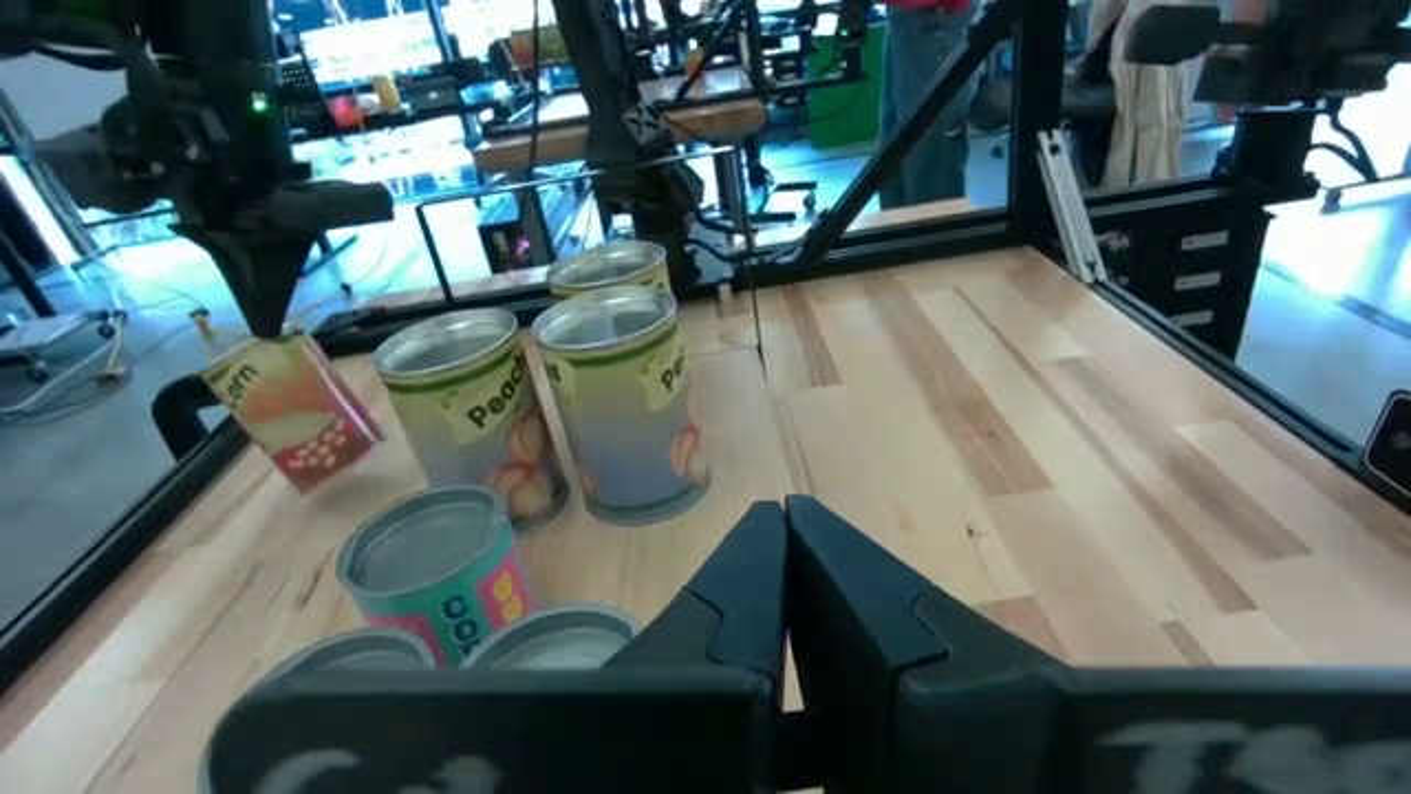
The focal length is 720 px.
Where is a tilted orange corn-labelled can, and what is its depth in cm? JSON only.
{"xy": [289, 415], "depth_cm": 46.3}
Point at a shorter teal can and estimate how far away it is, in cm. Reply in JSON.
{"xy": [442, 561], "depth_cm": 27.4}
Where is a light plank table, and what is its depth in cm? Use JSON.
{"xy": [1057, 420], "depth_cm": 45.1}
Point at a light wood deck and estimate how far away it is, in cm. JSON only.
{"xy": [728, 477], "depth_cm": 37.6}
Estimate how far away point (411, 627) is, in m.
0.252
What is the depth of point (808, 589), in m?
0.086
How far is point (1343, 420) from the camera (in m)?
1.735
